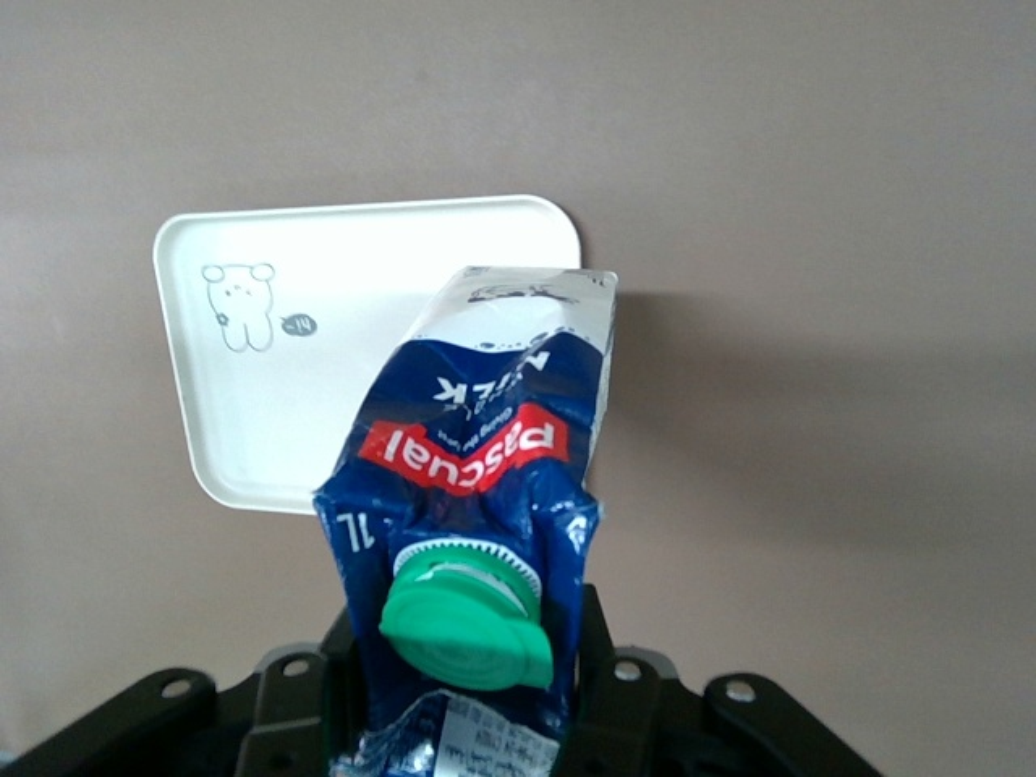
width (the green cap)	3.0 cm.
